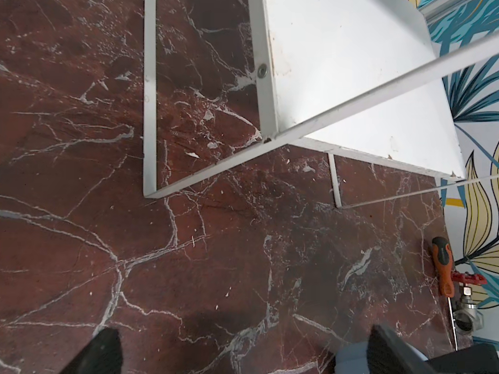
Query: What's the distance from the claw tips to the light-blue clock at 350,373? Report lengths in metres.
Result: It's 0.314 metres.
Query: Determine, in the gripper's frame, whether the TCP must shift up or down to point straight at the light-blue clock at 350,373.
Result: You'd move down.
